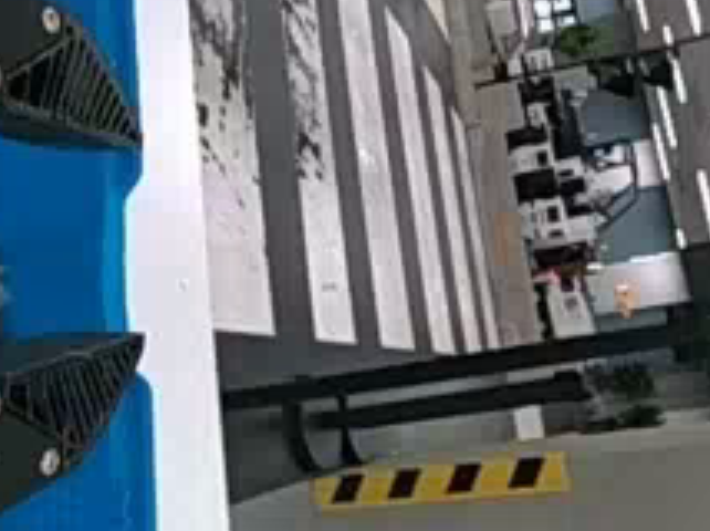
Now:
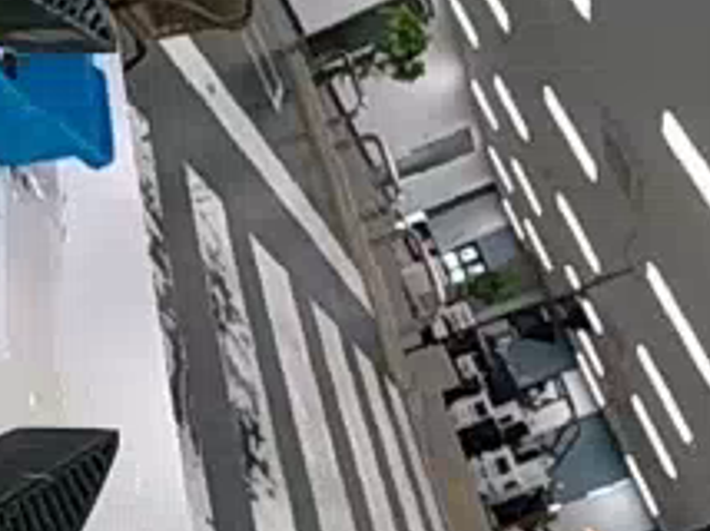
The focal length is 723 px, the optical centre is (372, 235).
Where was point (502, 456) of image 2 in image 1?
[554, 205]
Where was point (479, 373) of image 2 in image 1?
[548, 123]
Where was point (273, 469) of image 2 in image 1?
[325, 154]
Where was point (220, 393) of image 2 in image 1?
[279, 68]
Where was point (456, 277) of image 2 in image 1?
[543, 26]
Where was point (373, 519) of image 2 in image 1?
[416, 227]
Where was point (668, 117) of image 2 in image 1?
out of view
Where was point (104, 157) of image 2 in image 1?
out of view
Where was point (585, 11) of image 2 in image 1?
out of view
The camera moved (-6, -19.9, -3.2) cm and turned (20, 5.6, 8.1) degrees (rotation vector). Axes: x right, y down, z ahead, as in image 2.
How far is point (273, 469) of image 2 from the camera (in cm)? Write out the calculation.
Same point in image 1: (325, 154)
Lens distortion: small
Without the rotation = (325, 154) rotated by (-20, -5.6, -8.1) degrees = (258, 423)
Parallax in y = 423 - 469 = -46 px
Pixels from centre = 423 - 235 = 188 px
Depth = (focal length × move down - pixels from centre × move ahead) / parallax = (723 × (-19.9) - 188 × (-3.2)) / (-46) = (-14387.7 - (-601.6)) / (-46) = -13786.1 / (-46) = 299.7 cm
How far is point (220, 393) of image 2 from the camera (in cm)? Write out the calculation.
Same point in image 1: (279, 68)
Lens distortion: small
Without the rotation = (279, 68) rotated by (-20, -5.6, -8.1) degrees = (203, 342)
Parallax in y = 342 - 393 = -51 px
Pixels from centre = 342 - 235 = 107 px
Depth = (focal length × move down - pixels from centre × move ahead) / parallax = (723 × (-19.9) - 107 × (-3.2)) / (-51) = (-14387.7 - (-342.4)) / (-51) = -14045.3 / (-51) = 275.4 cm
